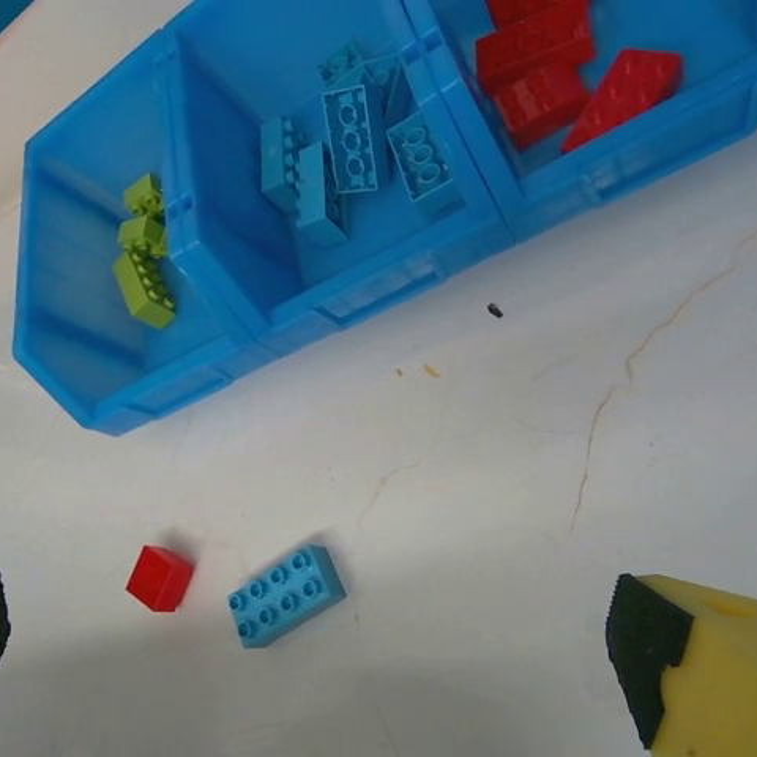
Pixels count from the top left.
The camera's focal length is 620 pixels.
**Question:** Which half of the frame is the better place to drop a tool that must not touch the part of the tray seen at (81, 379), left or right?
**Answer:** right

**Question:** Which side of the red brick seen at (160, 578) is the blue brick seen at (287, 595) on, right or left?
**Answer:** right

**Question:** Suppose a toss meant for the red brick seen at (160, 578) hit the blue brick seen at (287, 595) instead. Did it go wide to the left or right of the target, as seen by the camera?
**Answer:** right

